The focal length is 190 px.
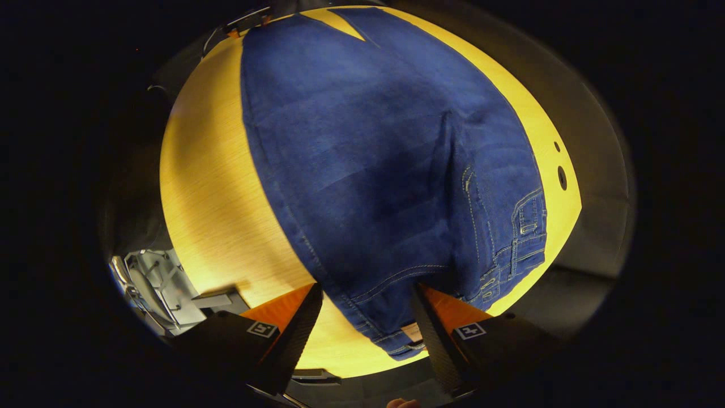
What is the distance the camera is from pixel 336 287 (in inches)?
4.88

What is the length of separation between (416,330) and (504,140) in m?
0.24

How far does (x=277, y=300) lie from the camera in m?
0.10

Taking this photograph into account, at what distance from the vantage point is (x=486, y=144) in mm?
142

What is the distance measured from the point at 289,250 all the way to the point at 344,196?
0.06m

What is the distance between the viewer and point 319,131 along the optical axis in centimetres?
12.8

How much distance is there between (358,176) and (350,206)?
2.5cm

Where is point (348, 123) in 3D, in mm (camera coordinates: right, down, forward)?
(-12, -77, 131)

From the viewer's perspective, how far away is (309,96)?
0.13 metres

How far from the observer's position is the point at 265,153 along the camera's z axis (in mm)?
125

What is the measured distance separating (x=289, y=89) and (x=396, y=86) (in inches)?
4.06

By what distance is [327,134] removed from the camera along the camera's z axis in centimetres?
12.9

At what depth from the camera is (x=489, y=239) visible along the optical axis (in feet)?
0.44

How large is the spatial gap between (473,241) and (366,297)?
100 mm

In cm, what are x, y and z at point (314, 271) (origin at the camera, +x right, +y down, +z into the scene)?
(-3.7, 5.4, 12.5)

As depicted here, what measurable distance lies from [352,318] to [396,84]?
24.5 cm

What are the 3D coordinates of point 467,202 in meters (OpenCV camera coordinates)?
(0.083, -0.006, 0.128)

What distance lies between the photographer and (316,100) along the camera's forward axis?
0.13 meters
